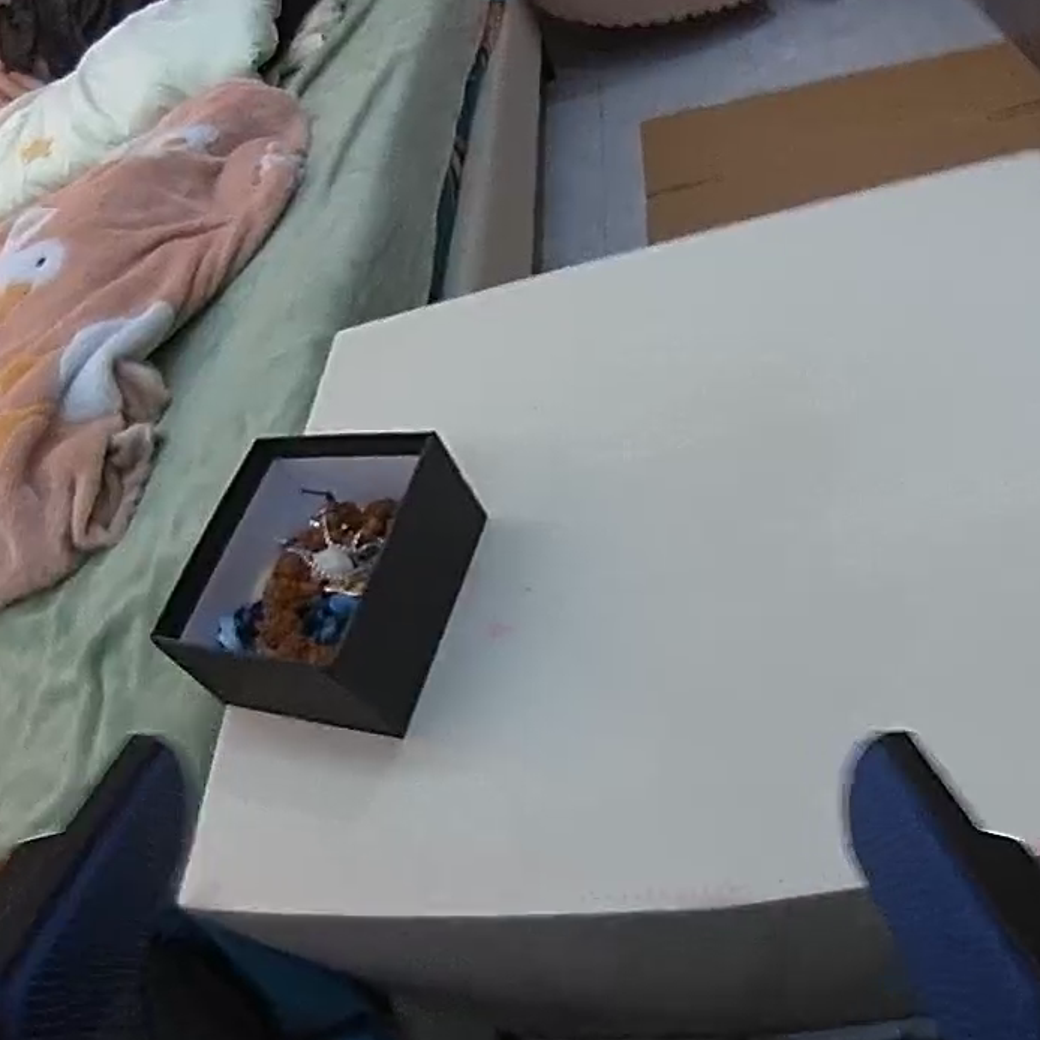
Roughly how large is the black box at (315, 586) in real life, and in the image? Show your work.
Actual size ≈ 12.7 cm
Opposite edges: (268, 711), (373, 435)
Size in pixels = sqrt((373 - 268)^2 + (711 - 435)^2) = 295 px
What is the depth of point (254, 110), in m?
0.826
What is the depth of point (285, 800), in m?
0.358
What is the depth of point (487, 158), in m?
1.054
